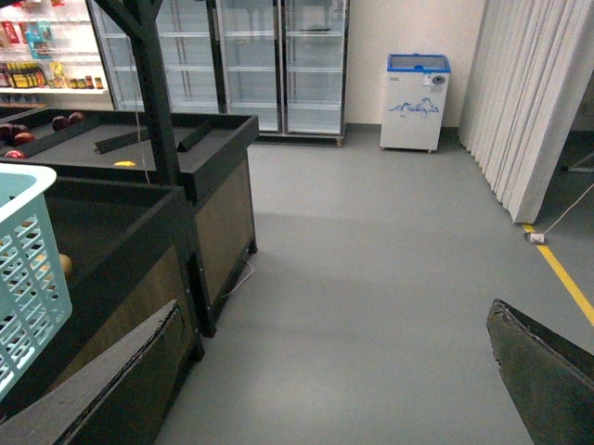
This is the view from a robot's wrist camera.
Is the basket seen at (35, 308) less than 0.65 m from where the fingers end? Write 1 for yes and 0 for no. 1
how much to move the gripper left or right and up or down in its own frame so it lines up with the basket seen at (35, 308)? 0.268 m to the left, 0.182 m down
